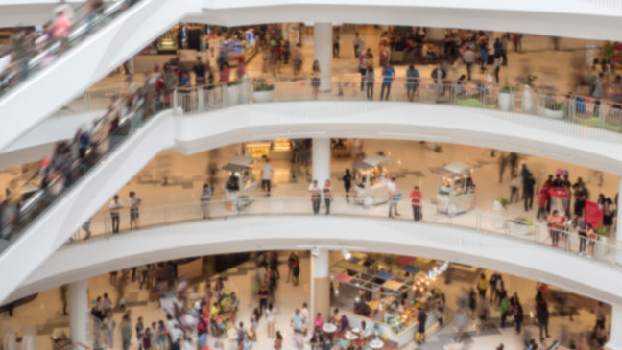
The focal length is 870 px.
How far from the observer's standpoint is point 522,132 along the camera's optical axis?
2251 cm

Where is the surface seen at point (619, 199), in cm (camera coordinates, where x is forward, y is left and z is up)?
(2190, -782, -63)

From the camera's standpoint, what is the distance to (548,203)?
24.2 metres

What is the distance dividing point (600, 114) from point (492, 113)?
9.85 feet

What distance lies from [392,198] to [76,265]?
28.6 ft

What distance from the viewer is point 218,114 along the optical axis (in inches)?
910

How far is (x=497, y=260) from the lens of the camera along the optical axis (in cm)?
2338

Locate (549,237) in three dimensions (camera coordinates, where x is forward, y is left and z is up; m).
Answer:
(22.59, -6.22, -1.63)

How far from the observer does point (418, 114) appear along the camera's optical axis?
24021mm

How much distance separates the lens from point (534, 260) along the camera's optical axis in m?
22.6

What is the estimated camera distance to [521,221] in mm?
22938

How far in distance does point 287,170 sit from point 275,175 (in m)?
0.68

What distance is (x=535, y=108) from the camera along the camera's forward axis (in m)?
22.7

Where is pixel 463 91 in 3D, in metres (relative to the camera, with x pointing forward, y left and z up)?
(24.06, -4.24, 2.33)

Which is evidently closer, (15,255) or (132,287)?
(15,255)

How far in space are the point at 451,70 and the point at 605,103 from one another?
8.35m

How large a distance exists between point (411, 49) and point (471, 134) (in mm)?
9496

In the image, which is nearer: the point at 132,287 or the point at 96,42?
the point at 96,42

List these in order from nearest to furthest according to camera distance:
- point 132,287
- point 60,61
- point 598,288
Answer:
point 60,61
point 598,288
point 132,287

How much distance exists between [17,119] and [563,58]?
22.2m

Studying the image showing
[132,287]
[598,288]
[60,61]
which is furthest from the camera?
[132,287]

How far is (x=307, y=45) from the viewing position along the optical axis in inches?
1307
